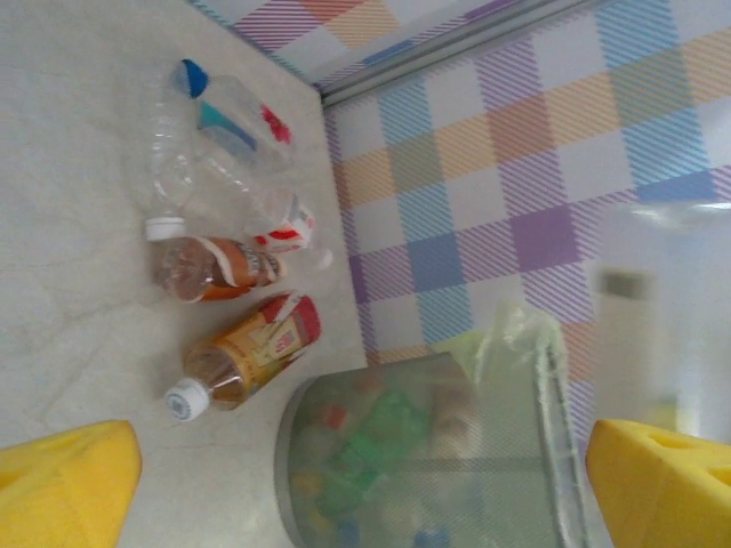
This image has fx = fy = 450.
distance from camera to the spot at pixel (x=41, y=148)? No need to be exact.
13 inches.

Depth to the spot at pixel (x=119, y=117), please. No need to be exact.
15 inches.

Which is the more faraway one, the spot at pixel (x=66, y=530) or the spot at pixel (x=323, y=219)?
The spot at pixel (x=323, y=219).

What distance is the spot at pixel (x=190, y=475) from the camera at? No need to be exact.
15 inches.

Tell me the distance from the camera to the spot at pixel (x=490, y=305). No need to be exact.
28 inches.

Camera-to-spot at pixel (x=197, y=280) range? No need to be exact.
14 inches.

